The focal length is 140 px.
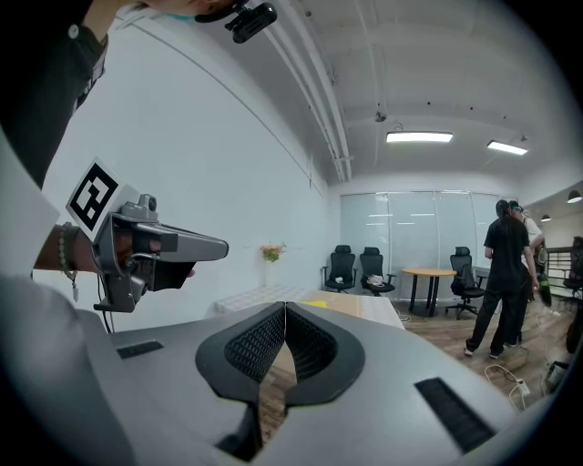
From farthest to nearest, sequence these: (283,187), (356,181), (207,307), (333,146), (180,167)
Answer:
1. (356,181)
2. (333,146)
3. (283,187)
4. (207,307)
5. (180,167)

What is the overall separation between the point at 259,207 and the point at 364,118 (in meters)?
2.770

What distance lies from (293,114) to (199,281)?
2.172 meters

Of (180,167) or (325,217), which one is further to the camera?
(325,217)

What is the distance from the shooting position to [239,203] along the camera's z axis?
868mm

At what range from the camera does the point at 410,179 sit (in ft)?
8.038

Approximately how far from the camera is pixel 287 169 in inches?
56.54

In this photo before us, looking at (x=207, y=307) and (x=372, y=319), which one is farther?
(x=207, y=307)

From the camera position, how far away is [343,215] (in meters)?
3.079

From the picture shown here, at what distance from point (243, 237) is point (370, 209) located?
2.917 meters

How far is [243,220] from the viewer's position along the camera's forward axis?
90.5 centimetres

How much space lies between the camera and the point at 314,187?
225.6 centimetres

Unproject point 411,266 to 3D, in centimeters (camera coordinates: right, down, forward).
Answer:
(251.7, 70.0, 230.6)

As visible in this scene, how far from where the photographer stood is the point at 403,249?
7.984 ft

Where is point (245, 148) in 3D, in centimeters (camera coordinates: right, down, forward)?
(-33.2, -61.5, 88.7)

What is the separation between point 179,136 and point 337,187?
322.6cm

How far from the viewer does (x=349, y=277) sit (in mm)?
2626
